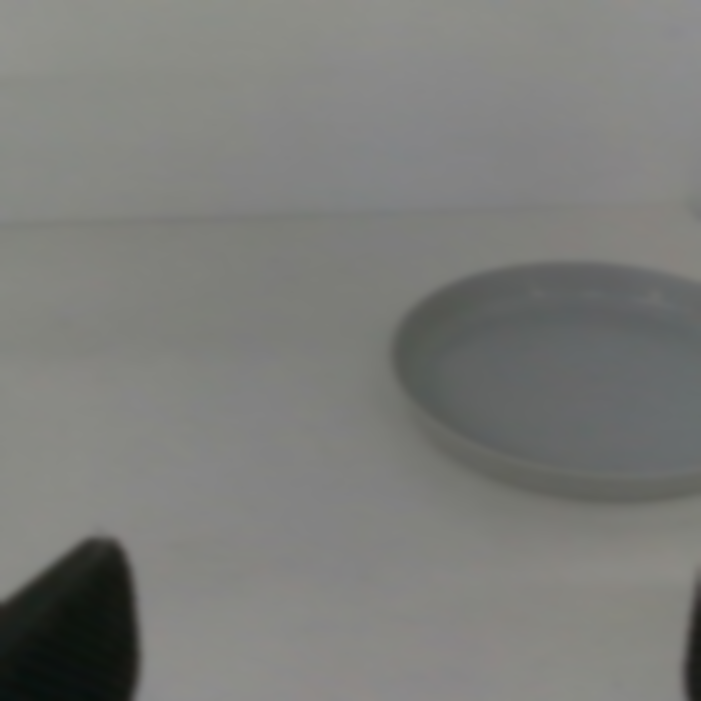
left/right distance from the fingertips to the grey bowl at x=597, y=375 Right: 10.3 cm.
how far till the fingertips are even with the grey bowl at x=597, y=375 31.0 cm.
